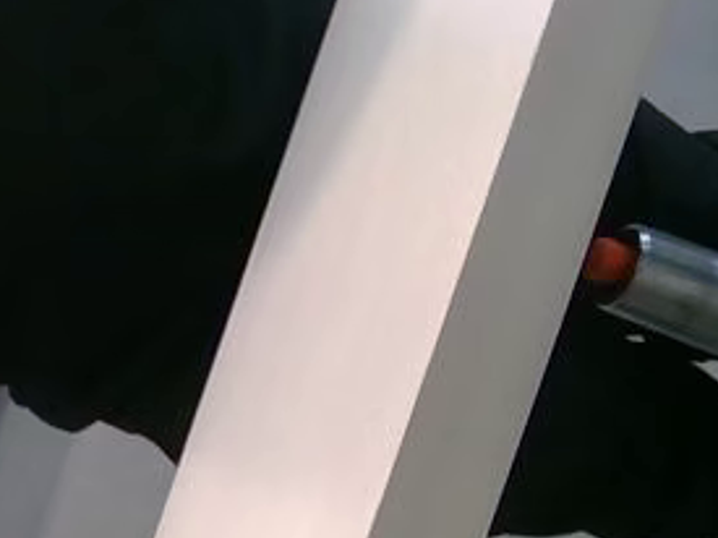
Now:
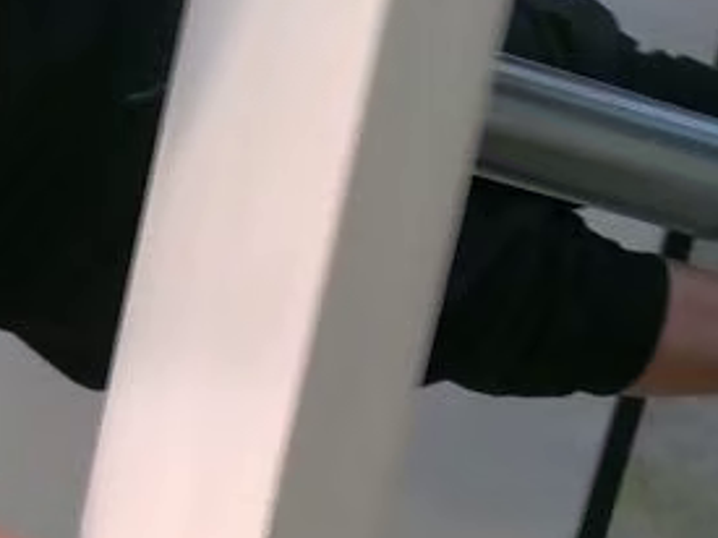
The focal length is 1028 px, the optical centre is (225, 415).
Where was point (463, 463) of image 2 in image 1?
out of view
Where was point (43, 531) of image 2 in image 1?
out of view
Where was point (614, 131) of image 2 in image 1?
out of view
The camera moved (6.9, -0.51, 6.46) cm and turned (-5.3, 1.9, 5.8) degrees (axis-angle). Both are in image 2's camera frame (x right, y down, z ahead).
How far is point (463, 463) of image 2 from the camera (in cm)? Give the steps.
In image 1: out of view, so can't triangulate
Estimated depth: about 136.7 cm
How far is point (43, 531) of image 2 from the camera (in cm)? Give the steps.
In image 1: out of view, so can't triangulate
Estimated depth: about 126.9 cm
